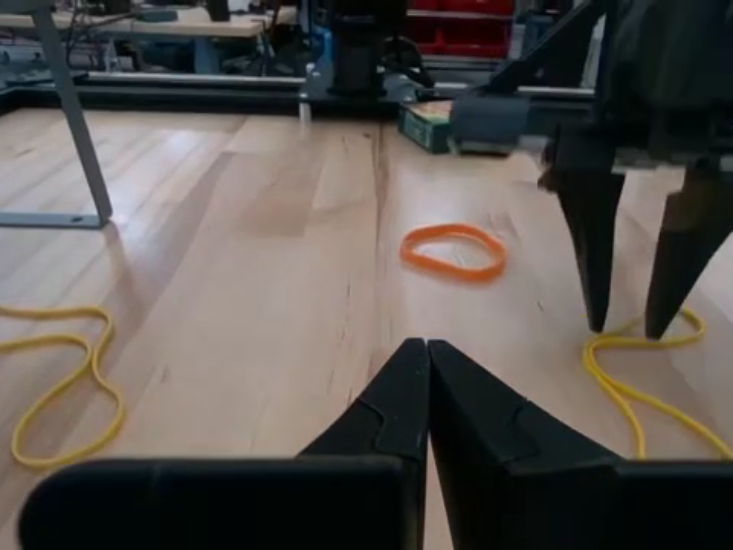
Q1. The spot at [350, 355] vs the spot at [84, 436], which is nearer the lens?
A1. The spot at [84, 436] is closer.

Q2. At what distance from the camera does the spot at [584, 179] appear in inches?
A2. It's roughly 8.1 inches from the lens.

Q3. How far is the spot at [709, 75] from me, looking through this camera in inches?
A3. Looks like 5.9 inches.

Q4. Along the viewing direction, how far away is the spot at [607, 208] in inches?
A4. Around 8.2 inches.

